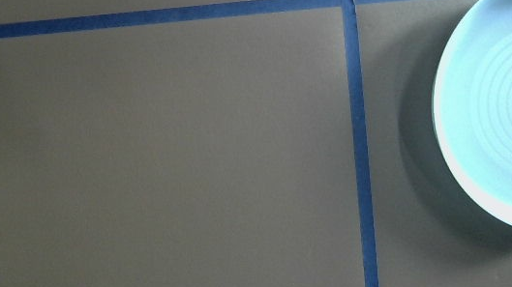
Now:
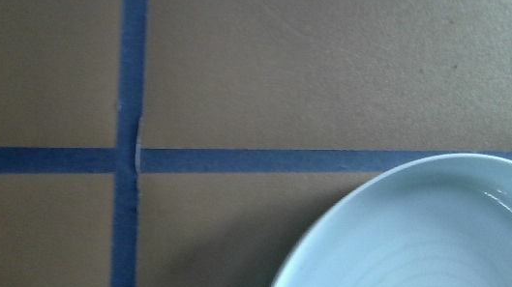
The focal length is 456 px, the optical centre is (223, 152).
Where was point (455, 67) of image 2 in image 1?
out of view
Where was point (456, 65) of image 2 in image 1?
out of view
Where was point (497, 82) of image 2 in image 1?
out of view
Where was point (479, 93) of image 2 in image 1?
out of view
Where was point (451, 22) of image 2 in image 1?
out of view
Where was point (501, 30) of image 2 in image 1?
out of view
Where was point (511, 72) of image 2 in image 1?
out of view
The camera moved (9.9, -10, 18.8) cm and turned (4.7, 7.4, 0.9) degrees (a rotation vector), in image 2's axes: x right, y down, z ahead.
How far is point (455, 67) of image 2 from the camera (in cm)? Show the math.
Match in image 1: out of view, so can't triangulate
Depth ~ 20.3 cm
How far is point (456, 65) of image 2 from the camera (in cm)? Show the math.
Match in image 1: out of view, so can't triangulate
Depth ~ 20.3 cm
